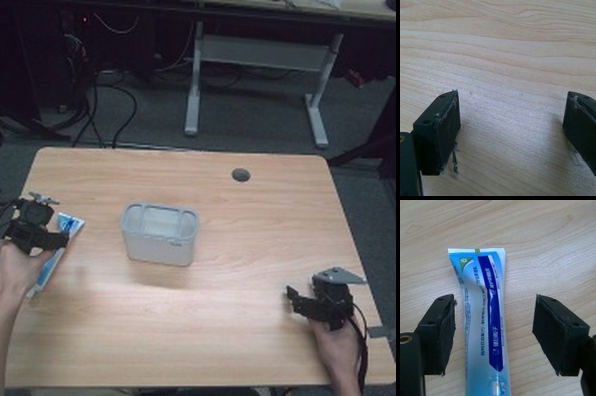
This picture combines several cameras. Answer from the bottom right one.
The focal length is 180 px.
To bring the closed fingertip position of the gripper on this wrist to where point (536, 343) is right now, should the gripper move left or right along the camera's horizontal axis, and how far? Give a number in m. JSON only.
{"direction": "right", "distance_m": 0.039}

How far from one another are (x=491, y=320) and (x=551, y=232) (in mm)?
125

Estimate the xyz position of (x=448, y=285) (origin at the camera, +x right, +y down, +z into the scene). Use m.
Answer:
(-0.054, -0.014, 0.187)

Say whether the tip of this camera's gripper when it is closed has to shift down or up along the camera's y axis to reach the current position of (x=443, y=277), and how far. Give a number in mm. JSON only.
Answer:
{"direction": "up", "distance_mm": 30}

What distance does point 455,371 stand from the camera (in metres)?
0.163

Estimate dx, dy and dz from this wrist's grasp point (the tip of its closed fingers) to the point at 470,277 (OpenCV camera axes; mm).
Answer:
(-21, -26, 44)

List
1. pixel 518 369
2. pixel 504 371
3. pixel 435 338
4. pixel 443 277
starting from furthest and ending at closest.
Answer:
pixel 443 277
pixel 518 369
pixel 504 371
pixel 435 338

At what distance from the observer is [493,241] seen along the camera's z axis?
200mm

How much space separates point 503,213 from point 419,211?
0.106m

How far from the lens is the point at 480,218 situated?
0.687 ft

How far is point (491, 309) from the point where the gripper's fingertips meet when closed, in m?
0.031

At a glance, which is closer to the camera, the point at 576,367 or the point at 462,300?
the point at 576,367

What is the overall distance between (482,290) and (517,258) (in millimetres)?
64

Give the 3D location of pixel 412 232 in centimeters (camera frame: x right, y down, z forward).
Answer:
(-10.5, -8.1, 20.7)

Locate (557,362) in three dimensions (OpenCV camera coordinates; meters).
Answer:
(0.026, 0.029, 0.081)

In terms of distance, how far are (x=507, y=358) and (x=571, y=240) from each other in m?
0.142

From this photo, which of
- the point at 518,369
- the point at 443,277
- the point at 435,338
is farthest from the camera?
the point at 443,277

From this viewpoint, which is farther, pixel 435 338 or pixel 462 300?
pixel 462 300

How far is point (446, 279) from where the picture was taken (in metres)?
0.189

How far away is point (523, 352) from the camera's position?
0.167 m

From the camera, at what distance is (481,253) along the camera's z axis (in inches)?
6.95

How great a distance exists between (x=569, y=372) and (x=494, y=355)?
0.214ft

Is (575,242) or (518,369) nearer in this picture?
(518,369)

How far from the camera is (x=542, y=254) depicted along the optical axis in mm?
194

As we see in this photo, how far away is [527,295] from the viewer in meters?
0.182

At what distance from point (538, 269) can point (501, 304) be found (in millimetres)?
64

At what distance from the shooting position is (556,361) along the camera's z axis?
82 millimetres
